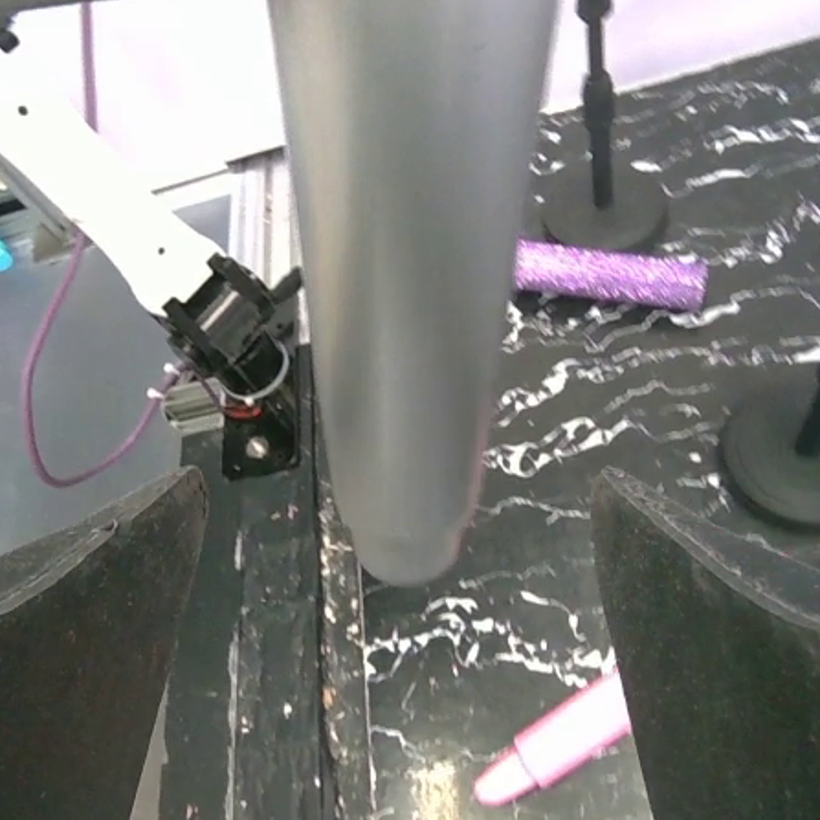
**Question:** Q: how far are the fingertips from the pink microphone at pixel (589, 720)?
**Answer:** 13.6 inches.

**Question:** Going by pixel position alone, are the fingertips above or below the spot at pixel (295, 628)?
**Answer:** Above.

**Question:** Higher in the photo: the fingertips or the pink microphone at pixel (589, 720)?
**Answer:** The fingertips.

